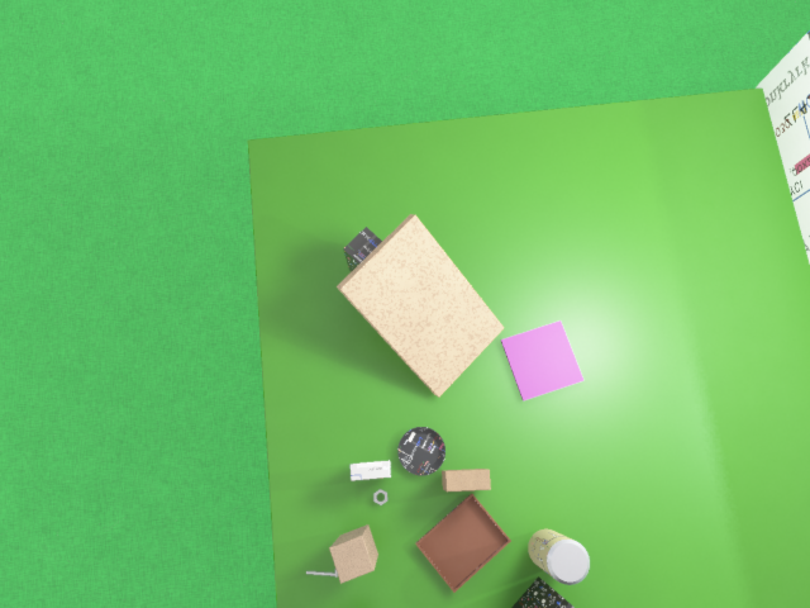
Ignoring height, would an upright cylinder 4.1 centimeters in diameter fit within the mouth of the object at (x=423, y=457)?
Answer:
Yes.
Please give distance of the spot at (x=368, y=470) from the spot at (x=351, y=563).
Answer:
12.9 centimeters.
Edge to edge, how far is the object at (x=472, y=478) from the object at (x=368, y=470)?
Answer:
7.4 centimeters.
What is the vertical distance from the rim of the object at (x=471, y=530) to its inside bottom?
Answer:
1.2 centimeters.
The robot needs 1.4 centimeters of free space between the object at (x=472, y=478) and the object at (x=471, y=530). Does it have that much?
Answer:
No.
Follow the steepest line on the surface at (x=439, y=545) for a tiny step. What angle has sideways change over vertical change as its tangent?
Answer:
90 degrees.
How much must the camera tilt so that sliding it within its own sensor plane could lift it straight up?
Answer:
77 degrees.
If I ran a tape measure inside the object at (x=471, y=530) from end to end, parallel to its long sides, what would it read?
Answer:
10.1 centimeters.
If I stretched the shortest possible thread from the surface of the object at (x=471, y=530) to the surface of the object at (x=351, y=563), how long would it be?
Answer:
5.5 centimeters.
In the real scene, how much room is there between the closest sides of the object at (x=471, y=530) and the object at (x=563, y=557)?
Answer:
2.6 centimeters.
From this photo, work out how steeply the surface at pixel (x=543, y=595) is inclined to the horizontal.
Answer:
90 degrees.
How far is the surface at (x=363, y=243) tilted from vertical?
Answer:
90 degrees.
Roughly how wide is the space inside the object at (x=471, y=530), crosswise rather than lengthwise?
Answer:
7.8 centimeters.
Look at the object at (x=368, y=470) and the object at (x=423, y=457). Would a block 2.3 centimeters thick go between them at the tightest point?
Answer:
No.
